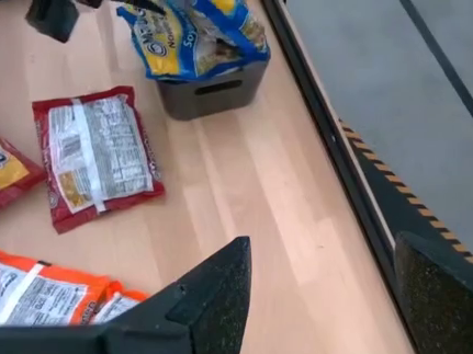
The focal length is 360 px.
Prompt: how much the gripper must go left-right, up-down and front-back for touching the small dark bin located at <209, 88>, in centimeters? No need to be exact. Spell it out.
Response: Left ten centimetres, up three centimetres and forward thirty-three centimetres.

